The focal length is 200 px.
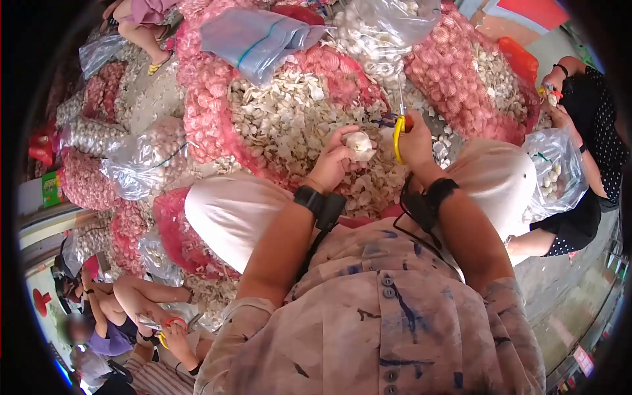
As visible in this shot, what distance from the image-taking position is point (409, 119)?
1.238ft

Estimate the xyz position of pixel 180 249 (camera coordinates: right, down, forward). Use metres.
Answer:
(-0.752, 0.199, 0.825)

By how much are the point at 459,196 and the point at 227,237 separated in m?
0.423

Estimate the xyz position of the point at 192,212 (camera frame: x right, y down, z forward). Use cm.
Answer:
(-27.0, 0.4, 34.1)

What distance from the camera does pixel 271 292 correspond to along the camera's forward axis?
29.2cm

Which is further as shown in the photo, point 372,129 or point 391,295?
point 372,129

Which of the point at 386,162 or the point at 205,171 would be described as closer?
the point at 386,162

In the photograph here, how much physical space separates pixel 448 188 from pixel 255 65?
1.716ft

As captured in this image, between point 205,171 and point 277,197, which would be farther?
point 205,171

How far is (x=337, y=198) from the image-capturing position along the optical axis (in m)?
0.360

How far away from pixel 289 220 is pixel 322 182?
92 millimetres

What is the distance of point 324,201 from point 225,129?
43.8 centimetres

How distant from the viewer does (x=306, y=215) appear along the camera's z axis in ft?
1.185

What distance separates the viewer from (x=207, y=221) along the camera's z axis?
1.121 feet

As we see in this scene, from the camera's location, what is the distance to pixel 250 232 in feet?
1.193

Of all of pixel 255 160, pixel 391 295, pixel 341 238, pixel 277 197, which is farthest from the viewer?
pixel 255 160

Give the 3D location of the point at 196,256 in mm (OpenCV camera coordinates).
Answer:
(-610, 216, 787)

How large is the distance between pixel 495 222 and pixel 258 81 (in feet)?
2.085

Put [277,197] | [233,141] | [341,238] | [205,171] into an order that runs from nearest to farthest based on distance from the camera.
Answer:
[341,238], [277,197], [233,141], [205,171]

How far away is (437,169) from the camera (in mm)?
323

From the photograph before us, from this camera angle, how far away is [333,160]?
13.94 inches

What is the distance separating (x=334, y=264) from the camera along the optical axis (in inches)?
11.52

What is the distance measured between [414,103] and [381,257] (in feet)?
2.202
